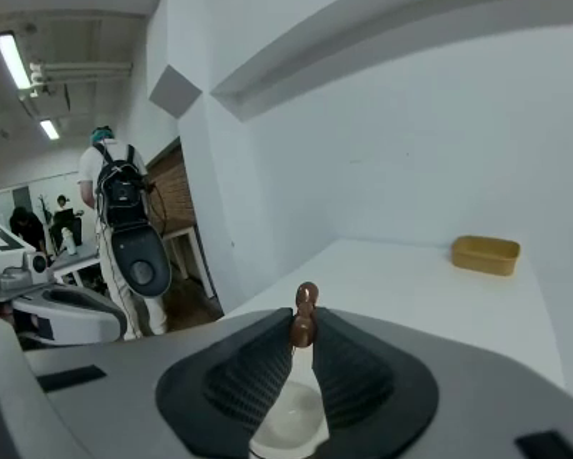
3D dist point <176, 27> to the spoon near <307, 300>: 131.8 cm.
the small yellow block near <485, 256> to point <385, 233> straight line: 33.8 cm.
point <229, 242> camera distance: 111.0 cm.
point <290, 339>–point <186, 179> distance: 211.1 cm.
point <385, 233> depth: 70.2 cm.
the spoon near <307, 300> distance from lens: 11.8 cm.
